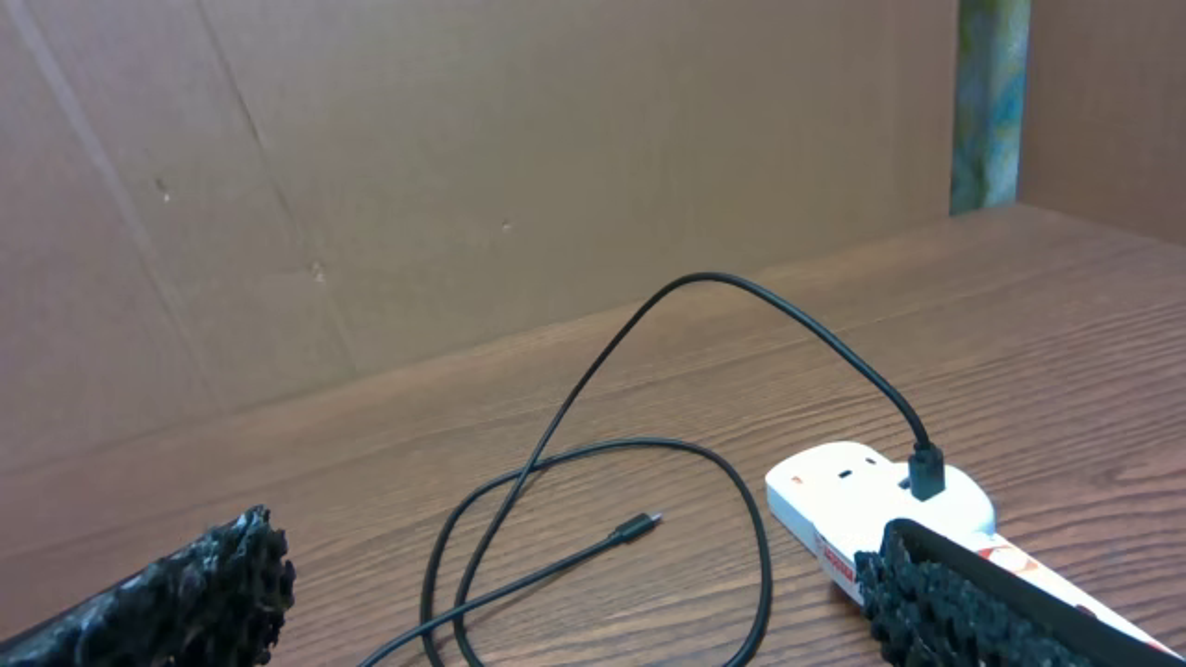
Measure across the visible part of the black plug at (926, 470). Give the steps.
Real size ≈ 2.4 cm
Opposite edges: (926, 445), (926, 499)
Apparent size = 499 - 445 = 54 px
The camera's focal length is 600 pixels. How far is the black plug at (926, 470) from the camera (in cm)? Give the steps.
Distance from the camera = focal length × real size / apparent size = 600 × 2.4 / 54 = 26.7 cm
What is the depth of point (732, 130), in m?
0.585
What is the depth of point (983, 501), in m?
0.255
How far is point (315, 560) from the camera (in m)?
0.390
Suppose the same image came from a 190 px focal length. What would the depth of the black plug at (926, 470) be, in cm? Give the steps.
Distance from the camera = focal length × real size / apparent size = 190 × 2.4 / 54 = 8.4 cm
